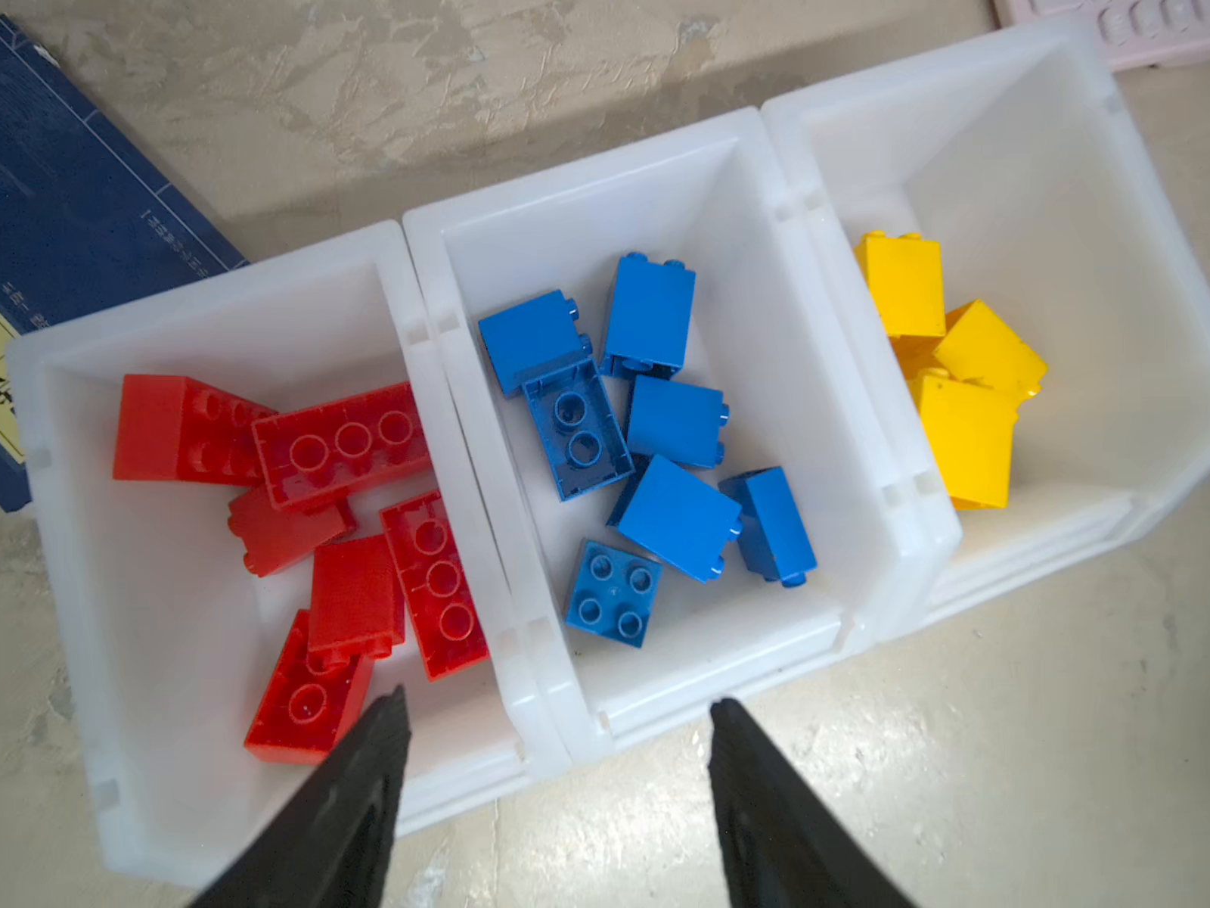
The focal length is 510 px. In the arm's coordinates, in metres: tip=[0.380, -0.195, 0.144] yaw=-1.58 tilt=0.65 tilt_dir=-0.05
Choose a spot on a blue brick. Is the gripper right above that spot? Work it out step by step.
Blue brick: at (774, 540)
Spot straight below the gripper: (554, 671)
Offset right in the image ~ 0.085 m
Offset up in the image ~ 0.033 m
Image right, in the arm's axes = (cos(yaw), sin(yaw)) = (cos(-1.58), sin(-1.58)) = (-0.009, -1.000)
Image up, in the arm's axes = (-sin(yaw), cos(yaw)) = (1.000, -0.009)
Move = offset right * image right + offset up * image up = 0.085 * (-0.009, -1.000) + 0.033 * (1.000, -0.009) = (0.032, -0.085) m
Target = tip + move = (0.380, -0.195) + (0.032, -0.085) = (0.412, -0.280) m
Length of the move = sqrt(0.032**2 + (-0.085)**2) = 0.091 m
Lined up (within 0.02 m)? 0.091 >= 0.02, so no
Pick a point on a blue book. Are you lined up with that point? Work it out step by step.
Blue book: at (23, 225)
Spot straight below the gripper: (554, 671)
Offset right in the image ~ -0.225 m
Offset up in the image ~ 0.159 m
Image right, in the arm's axes = (cos(yaw), sin(yaw)) = (cos(-1.58), sin(-1.58)) = (-0.009, -1.000)
Image up, in the arm's axes = (-sin(yaw), cos(yaw)) = (1.000, -0.009)
Move = offset right * image right + offset up * image up = -0.225 * (-0.009, -1.000) + 0.159 * (1.000, -0.009) = (0.161, 0.224) m
Target = tip + move = (0.380, -0.195) + (0.161, 0.224) = (0.541, 0.029) m
Length of the move = sqrt(0.161**2 + 0.224**2) = 0.276 m
Lined up (within 0.02 m)? 0.276 >= 0.02, so no
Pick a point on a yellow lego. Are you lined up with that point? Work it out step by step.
Yellow lego: at (900, 262)
Spot straight below the gripper: (554, 671)
Offset right in the image ~ 0.142 m
Offset up in the image ~ 0.135 m
Image right, in the arm's axes = (cos(yaw), sin(yaw)) = (cos(-1.58), sin(-1.58)) = (-0.009, -1.000)
Image up, in the arm's axes = (-sin(yaw), cos(yaw)) = (1.000, -0.009)
Move = offset right * image right + offset up * image up = 0.142 * (-0.009, -1.000) + 0.135 * (1.000, -0.009) = (0.134, -0.143) m
Target = tip + move = (0.380, -0.195) + (0.134, -0.143) = (0.514, -0.338) m
Length of the move = sqrt(0.134**2 + (-0.143)**2) = 0.196 m
Lined up (within 0.02 m)? 0.196 >= 0.02, so no
